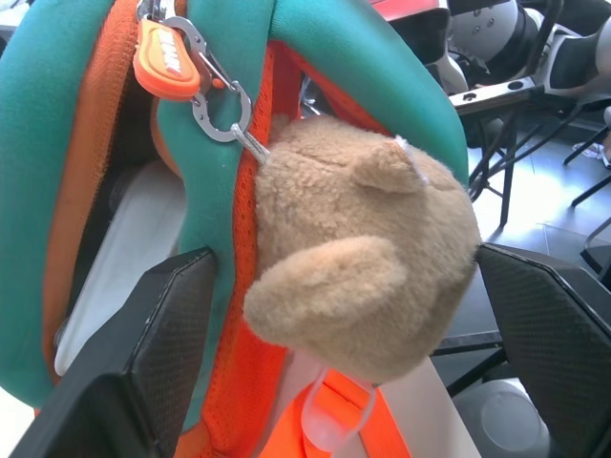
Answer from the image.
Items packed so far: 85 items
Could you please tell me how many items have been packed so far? 85 items
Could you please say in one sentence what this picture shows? A fuzzy beige plush toy sits between two dark gripper fingers, next to a teal and orange padded bag with a carabiner clip.
how far away is point column 116, row 31 from the camera in this shot
Roughly is fine. Tell me briefly. Maybe 0.09m.
Is the beige plush toy at pixel column 368, row 248 less than 0.11m from the camera? Answer yes or no. yes
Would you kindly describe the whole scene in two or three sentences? Two dark gripper fingers reach in from the lower corners, with a tan plush toy between them. Beside it is a teal bag with orange trim, a metal carabiner and an orange tag, and something pale is visible inside the bag's opening. In the background there are grey and black equipment, dark metal legs and a grey tiled floor.
